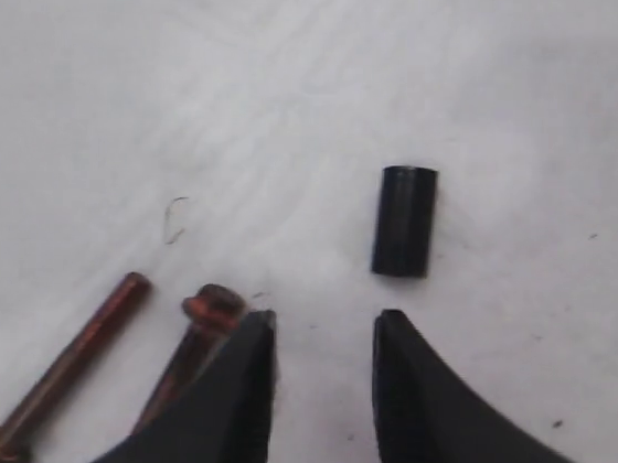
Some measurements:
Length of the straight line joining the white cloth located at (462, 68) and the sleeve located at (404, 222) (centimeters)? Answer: 5.5 centimeters
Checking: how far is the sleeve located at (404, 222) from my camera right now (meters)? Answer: 0.165 meters
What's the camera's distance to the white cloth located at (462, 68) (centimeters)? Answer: 17.3 centimeters
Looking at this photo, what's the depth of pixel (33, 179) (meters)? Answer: 0.184 meters
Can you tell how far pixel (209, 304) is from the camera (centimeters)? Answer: 16.6 centimeters
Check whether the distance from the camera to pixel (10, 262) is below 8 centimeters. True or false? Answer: false
